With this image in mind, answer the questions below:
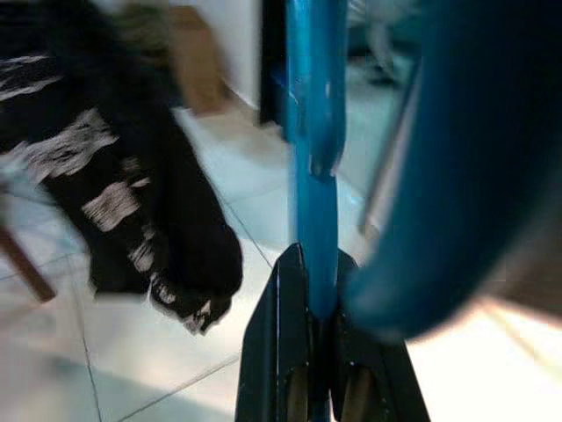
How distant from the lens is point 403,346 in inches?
2.77

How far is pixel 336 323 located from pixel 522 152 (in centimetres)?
4.4

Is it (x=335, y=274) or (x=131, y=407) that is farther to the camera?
(x=131, y=407)

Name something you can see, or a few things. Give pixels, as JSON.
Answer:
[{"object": "blue hanger", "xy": [314, 132]}]

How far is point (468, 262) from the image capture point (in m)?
0.061

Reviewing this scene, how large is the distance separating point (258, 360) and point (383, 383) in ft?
0.073

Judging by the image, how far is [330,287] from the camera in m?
0.073

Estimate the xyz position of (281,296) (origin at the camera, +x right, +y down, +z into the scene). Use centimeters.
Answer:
(-0.2, 2.0, 7.6)

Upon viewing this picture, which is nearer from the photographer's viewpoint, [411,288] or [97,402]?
[411,288]

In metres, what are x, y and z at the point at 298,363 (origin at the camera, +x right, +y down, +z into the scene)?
(0.002, 0.029, 0.065)

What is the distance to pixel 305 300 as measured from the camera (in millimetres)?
75

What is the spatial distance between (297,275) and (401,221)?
0.093ft

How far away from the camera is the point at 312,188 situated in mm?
71

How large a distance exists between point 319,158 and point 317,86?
1.3 centimetres

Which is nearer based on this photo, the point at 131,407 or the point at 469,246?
the point at 469,246

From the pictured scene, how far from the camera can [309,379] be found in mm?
67

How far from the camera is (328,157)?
0.224ft

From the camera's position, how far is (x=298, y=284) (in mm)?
78
